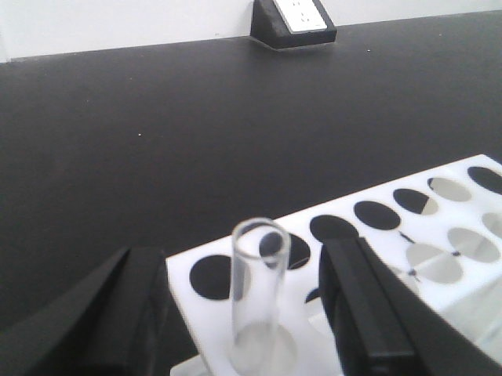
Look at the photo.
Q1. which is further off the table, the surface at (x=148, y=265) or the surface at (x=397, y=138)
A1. surface at (x=148, y=265)

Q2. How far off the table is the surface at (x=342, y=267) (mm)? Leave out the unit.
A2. 150

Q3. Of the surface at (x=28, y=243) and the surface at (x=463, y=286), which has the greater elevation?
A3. surface at (x=463, y=286)

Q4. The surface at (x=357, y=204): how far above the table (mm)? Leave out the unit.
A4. 94

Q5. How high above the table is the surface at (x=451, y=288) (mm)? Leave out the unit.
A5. 95

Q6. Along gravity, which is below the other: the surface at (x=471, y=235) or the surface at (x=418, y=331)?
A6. surface at (x=471, y=235)

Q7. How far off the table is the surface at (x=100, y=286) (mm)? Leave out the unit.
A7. 148

